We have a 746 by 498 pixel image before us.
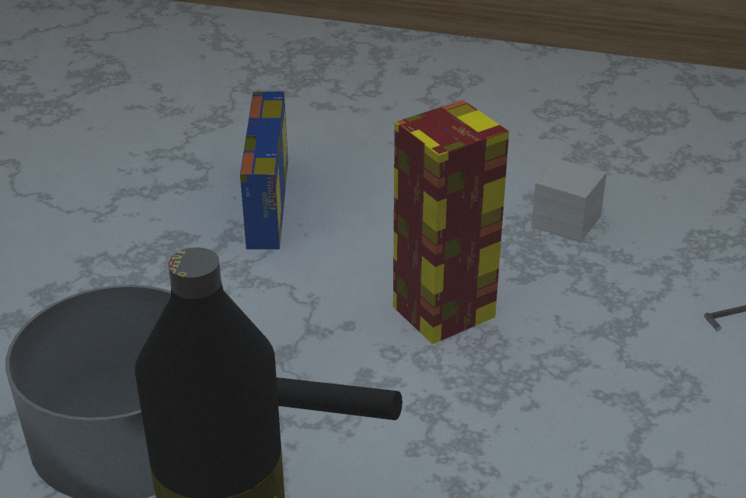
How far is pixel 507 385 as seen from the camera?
105.7 cm

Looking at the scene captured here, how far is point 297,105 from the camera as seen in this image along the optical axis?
4.877ft

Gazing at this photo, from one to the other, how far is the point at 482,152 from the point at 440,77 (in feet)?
1.83

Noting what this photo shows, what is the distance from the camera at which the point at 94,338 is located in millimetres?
1044

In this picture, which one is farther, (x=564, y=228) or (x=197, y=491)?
(x=564, y=228)

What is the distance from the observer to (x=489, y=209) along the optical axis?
105.2cm

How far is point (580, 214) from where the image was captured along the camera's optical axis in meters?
1.22

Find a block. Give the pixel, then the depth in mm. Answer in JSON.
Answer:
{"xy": [568, 200], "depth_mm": 1218}

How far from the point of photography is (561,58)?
1.59 m

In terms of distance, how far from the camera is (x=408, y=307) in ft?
3.68

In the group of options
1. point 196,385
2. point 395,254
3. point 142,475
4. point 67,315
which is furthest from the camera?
point 395,254

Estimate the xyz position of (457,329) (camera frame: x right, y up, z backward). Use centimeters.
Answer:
(8.1, -7.7, -111.3)

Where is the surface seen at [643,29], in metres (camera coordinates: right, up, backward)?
(0.365, 0.296, -1.571)

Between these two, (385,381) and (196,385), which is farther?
(385,381)

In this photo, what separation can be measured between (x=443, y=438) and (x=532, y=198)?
39.6cm

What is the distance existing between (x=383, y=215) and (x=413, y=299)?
7.79 inches

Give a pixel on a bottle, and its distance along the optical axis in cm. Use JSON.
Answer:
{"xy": [209, 392], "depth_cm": 69.7}

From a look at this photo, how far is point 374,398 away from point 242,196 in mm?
387

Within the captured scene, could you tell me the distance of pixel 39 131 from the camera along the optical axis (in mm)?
1436
